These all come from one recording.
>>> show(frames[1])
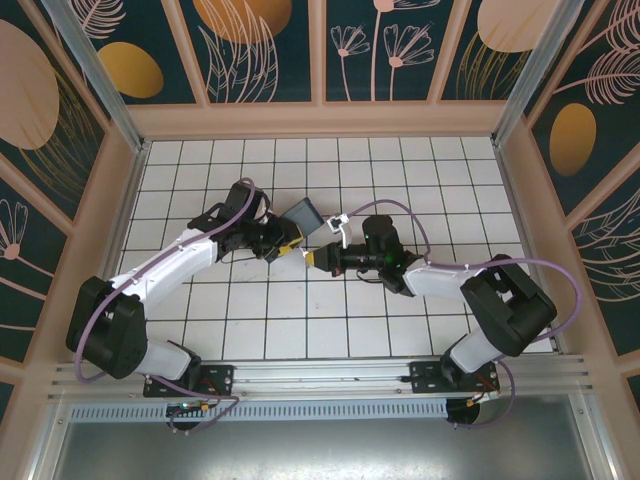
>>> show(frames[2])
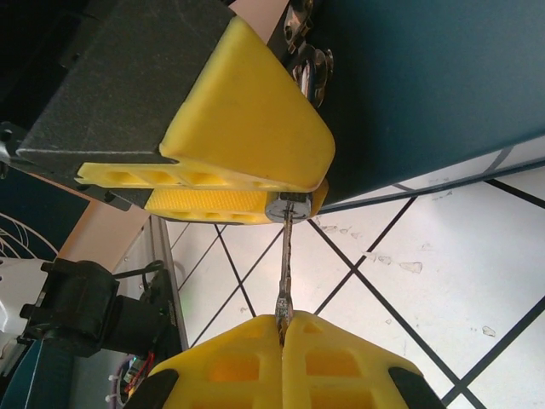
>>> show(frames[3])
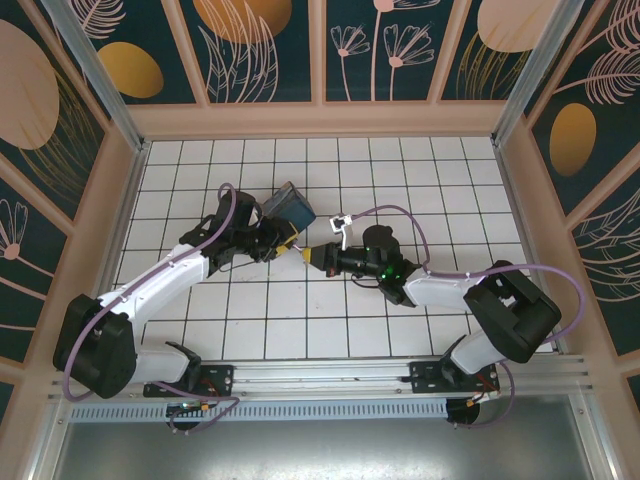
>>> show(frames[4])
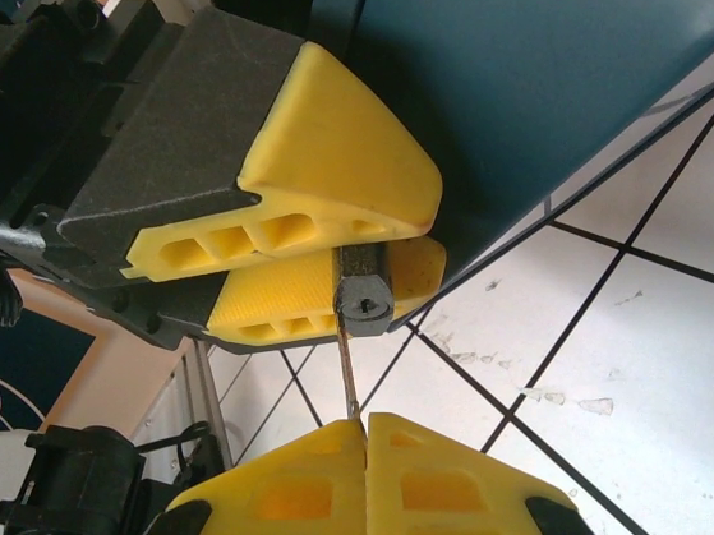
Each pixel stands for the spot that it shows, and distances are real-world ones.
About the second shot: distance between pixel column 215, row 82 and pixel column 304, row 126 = 0.9 inches
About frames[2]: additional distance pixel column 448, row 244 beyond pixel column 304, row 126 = 5.0 inches
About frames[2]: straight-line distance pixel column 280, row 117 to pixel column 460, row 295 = 6.6 inches
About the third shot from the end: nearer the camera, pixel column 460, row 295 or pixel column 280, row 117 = Pixel column 280, row 117
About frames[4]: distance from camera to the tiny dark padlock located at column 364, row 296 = 4.2 inches
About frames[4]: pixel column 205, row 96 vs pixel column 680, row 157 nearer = Pixel column 205, row 96
